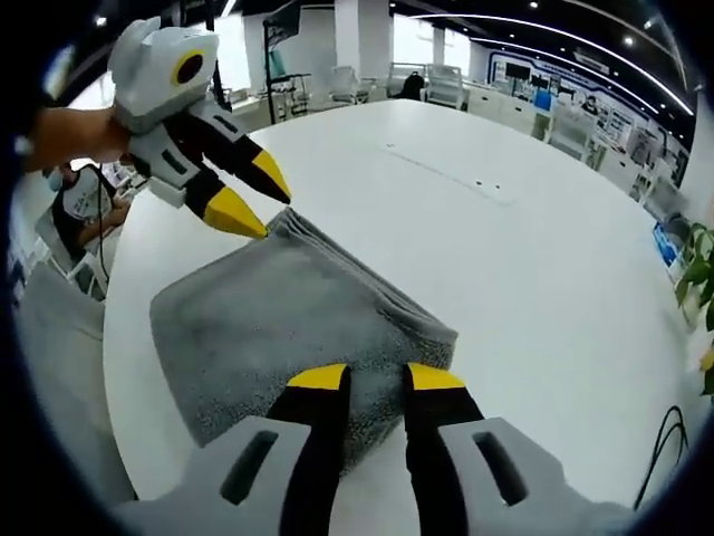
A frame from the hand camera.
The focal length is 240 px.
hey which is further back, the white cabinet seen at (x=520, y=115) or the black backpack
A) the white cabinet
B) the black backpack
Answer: B) the black backpack
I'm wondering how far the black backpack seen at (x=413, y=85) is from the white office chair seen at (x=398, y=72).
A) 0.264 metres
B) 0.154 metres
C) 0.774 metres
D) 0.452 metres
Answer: D) 0.452 metres
